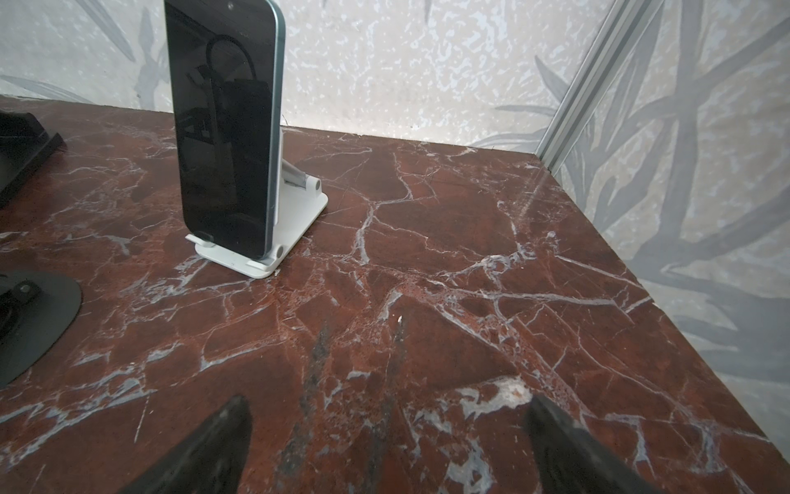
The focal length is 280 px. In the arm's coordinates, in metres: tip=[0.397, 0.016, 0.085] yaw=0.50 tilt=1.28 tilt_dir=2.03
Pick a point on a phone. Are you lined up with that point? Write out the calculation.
Phone: pixel (226, 36)
Spot straight below the gripper: (363, 463)
Error right in the picture ≈ -0.092 m
Error up in the picture ≈ 0.149 m
Picture right, in the arm's axes = (cos(yaw), sin(yaw)) = (cos(0.50), sin(0.50)) = (0.878, 0.479)
Picture up, in the arm's axes = (-sin(yaw), cos(yaw)) = (-0.479, 0.878)
Move = error right × picture right + error up × picture up = -0.092 × (0.878, 0.479) + 0.149 × (-0.479, 0.878) = (-0.152, 0.087) m
New position = tip + move = (0.397, 0.016) + (-0.152, 0.087) = (0.245, 0.103) m
Distance to move = √((-0.152)² + 0.087²) = 0.175 m
Lined up (within 0.02 m)? 0.175 ≥ 0.02, so no
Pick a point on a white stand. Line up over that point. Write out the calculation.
White stand: pixel (300, 201)
Spot straight below the gripper: (363, 463)
Error right in the picture ≈ -0.070 m
Error up in the picture ≈ 0.189 m
Picture right, in the arm's axes = (cos(yaw), sin(yaw)) = (cos(0.50), sin(0.50)) = (0.878, 0.479)
Picture up, in the arm's axes = (-sin(yaw), cos(yaw)) = (-0.479, 0.878)
Move = error right × picture right + error up × picture up = -0.070 × (0.878, 0.479) + 0.189 × (-0.479, 0.878) = (-0.152, 0.132) m
New position = tip + move = (0.397, 0.016) + (-0.152, 0.132) = (0.245, 0.148) m
Distance to move = √((-0.152)² + 0.132²) = 0.201 m
Lined up before moving (within 0.02 m)? 0.201 ≥ 0.02, so no
